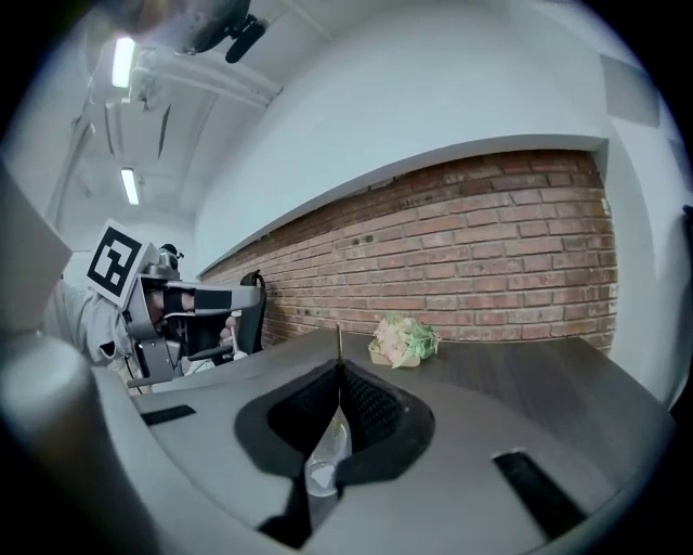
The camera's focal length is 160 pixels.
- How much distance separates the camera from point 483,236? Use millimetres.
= 461
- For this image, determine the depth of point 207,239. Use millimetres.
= 2016
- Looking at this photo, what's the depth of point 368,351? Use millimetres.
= 569
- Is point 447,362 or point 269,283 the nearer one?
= point 447,362
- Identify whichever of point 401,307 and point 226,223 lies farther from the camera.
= point 226,223
